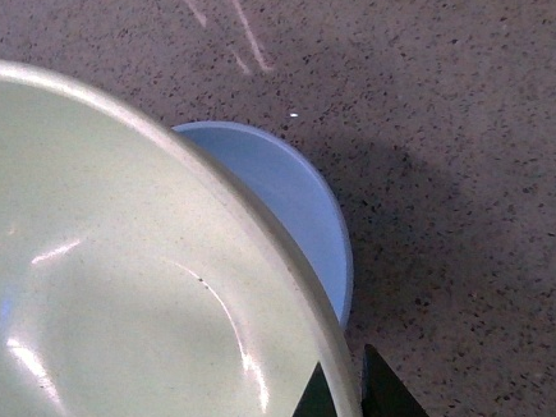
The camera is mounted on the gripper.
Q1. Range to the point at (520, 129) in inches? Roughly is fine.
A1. Estimated at 9 in.

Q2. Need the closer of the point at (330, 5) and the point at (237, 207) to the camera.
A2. Going with the point at (237, 207).

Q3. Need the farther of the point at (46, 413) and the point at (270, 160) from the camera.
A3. Farther: the point at (270, 160)

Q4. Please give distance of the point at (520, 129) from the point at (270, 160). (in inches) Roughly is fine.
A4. About 5 in apart.

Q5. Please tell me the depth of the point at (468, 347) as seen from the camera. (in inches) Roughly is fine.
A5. Its depth is about 8 in.

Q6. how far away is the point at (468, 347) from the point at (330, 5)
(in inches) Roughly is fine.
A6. Around 8 in, point to point.

